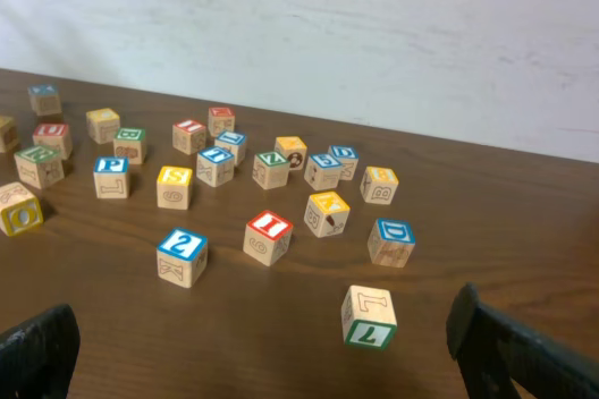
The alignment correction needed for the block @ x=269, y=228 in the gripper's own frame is 0.7 cm to the right and 7.8 cm down.
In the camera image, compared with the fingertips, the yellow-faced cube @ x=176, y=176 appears higher.
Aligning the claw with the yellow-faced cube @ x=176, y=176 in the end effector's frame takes 8.2 cm to the left and 5.3 cm down.
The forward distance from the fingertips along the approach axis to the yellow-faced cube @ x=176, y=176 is 26.0 cm.
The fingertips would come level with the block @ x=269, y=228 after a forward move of 20.3 cm.
